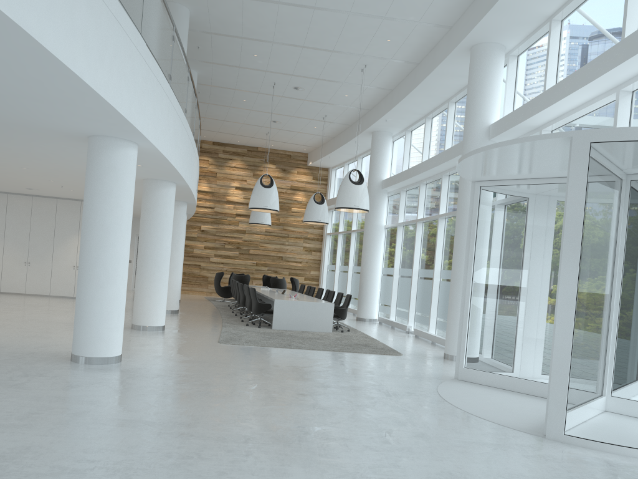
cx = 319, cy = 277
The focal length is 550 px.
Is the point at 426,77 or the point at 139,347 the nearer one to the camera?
the point at 139,347

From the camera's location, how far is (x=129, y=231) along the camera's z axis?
7.80 metres

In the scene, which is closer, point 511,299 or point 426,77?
point 511,299

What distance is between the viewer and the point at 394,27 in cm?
1153

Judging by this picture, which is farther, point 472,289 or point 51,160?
point 51,160

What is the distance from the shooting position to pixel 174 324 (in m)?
12.8

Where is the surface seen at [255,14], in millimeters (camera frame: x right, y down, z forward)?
(-1325, -5455, 11465)

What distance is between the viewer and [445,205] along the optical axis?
14.1 m

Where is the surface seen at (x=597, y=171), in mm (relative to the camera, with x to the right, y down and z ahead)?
(2795, -1064, 5551)

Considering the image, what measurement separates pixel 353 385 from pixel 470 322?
7.53ft

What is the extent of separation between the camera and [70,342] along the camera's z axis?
9.13m

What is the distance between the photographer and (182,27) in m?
11.3

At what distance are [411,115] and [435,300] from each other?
5458 millimetres

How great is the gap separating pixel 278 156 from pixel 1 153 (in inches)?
618

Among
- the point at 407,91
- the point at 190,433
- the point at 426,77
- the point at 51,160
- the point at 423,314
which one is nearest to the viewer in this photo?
the point at 190,433

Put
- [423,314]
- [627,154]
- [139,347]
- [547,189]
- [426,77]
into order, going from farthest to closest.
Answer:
[423,314], [426,77], [139,347], [547,189], [627,154]

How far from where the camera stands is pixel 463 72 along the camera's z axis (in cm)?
1218

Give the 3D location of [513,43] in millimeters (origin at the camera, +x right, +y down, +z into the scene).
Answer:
(3710, -4464, 10529)

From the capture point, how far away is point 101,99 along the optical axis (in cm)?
569

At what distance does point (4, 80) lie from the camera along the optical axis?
5.32 meters

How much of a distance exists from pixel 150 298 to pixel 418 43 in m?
7.99

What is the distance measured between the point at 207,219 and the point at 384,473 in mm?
20799

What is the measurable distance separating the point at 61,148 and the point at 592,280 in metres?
7.73
